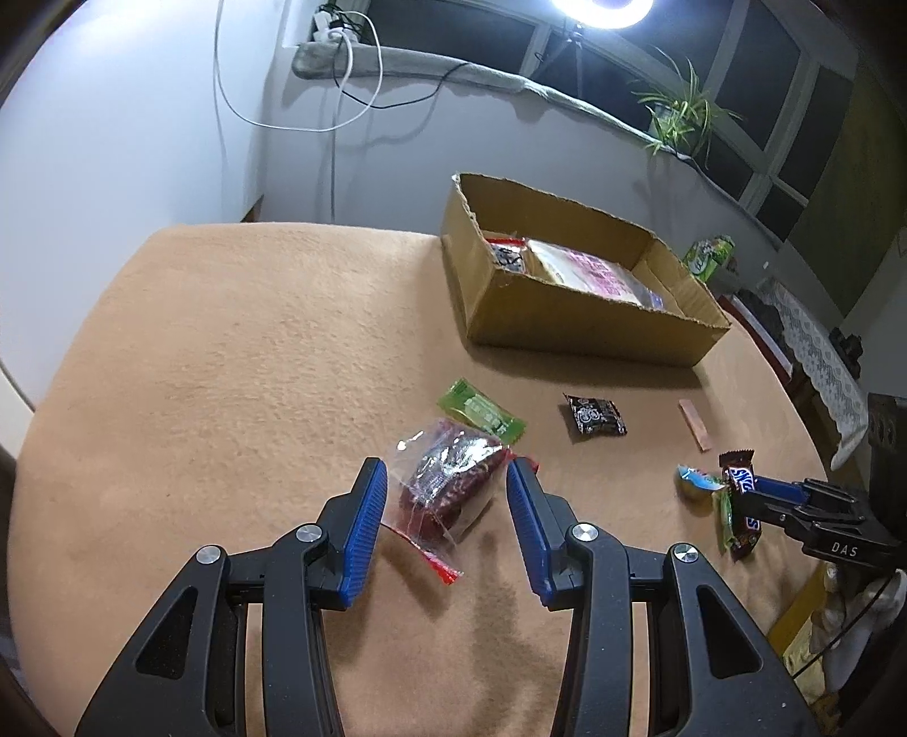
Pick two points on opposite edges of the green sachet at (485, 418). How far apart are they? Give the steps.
Actual size: about 4.8 cm
Opposite edges: (447, 391), (517, 441)
Size in the image = sqrt((517 - 447)^2 + (441 - 391)^2) = 86 px
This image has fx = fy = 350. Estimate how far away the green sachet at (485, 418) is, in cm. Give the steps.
Distance = focal length * actual size / size in the image = 350 * 4.8 / 86 = 19.5 cm
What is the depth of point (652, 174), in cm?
62.3
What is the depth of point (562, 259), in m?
0.257
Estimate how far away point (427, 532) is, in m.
0.120
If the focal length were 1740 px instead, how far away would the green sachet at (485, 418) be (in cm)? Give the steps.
Distance = focal length * actual size / size in the image = 1740 * 4.8 / 86 = 97.1 cm
